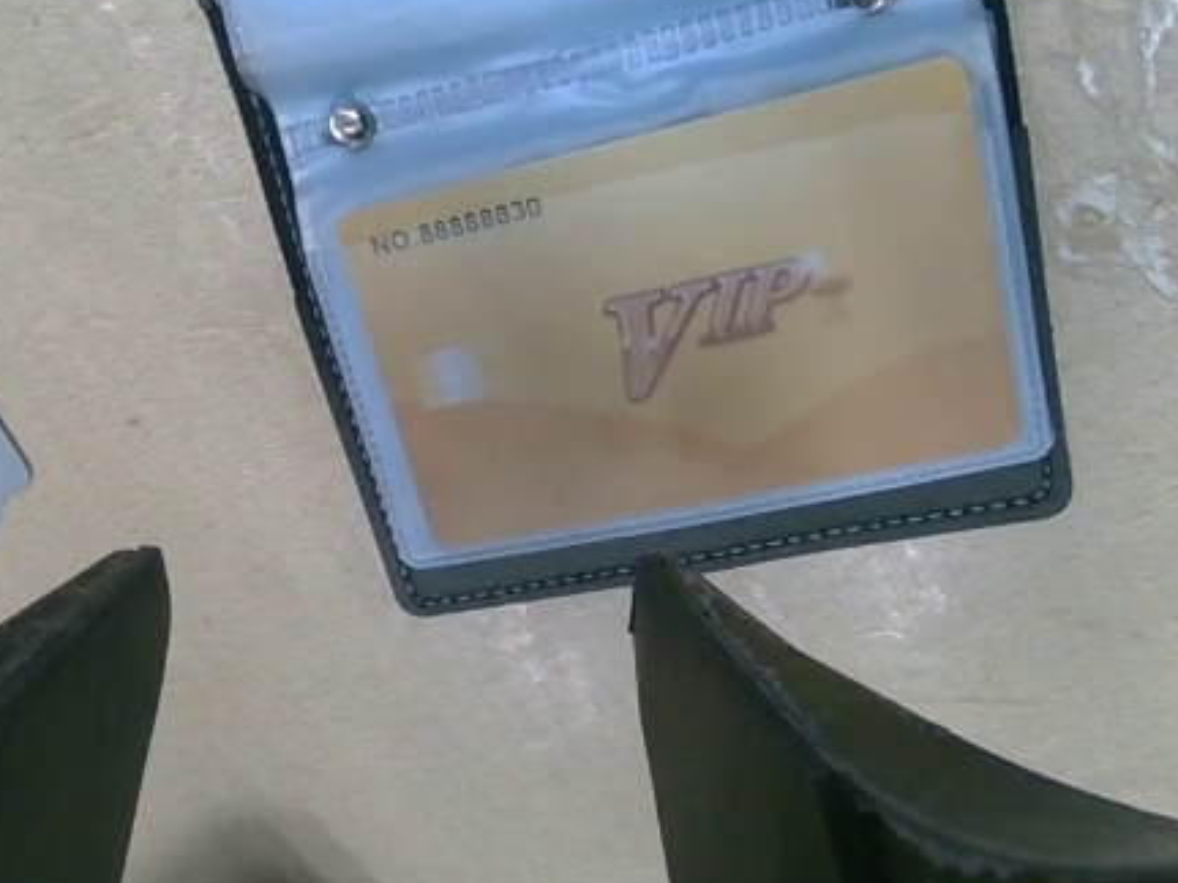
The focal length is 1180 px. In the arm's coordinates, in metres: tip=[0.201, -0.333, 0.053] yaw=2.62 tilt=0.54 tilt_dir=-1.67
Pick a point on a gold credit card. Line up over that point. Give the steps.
Gold credit card: at (683, 309)
Going straight down, the gripper lands at: (453, 475)
Gap right in the image ≈ 0.032 m
Gap up in the image ≈ 0.029 m
Image right, in the arm's axes = (cos(yaw), sin(yaw)) = (cos(2.62), sin(2.62)) = (-0.867, 0.498)
Image up, in the arm's axes = (-sin(yaw), cos(yaw)) = (-0.498, -0.867)
Move = gap right × image right + gap up × image up = 0.032 × (-0.867, 0.498) + 0.029 × (-0.498, -0.867) = (-0.042, -0.009) m
Target = tip + move = (0.201, -0.333) + (-0.042, -0.009) = (0.159, -0.342) m
Length of the move = √((-0.042)² + (-0.009)²) = 0.043 m
Lined up before moving (within 0.02 m)? 0.043 ≥ 0.02, so no
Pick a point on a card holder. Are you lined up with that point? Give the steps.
Card holder: at (628, 102)
Going straight down, the gripper lands at: (453, 475)
Gap right in the image ≈ 0.023 m
Gap up in the image ≈ 0.056 m
Image right, in the arm's axes = (cos(yaw), sin(yaw)) = (cos(2.62), sin(2.62)) = (-0.867, 0.498)
Image up, in the arm's axes = (-sin(yaw), cos(yaw)) = (-0.498, -0.867)
Move = gap right × image right + gap up × image up = 0.023 × (-0.867, 0.498) + 0.056 × (-0.498, -0.867) = (-0.048, -0.037) m
Target = tip + move = (0.201, -0.333) + (-0.048, -0.037) = (0.153, -0.370) m
Length of the move = √((-0.048)² + (-0.037)²) = 0.061 m
Lined up (within 0.02 m)? 0.061 ≥ 0.02, so no
